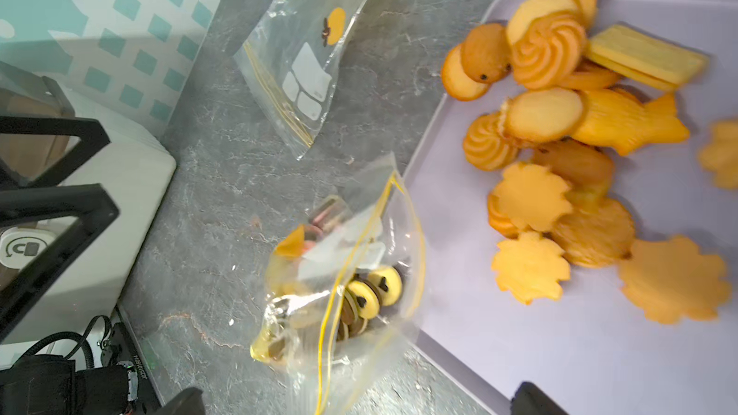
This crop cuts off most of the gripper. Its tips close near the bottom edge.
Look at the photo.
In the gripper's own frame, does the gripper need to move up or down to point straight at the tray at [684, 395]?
down
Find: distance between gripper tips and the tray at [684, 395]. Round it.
8 inches
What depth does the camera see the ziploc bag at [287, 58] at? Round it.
13 inches
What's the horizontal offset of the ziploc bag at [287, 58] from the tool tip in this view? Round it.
left: 3 inches
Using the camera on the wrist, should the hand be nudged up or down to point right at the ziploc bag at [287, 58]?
up
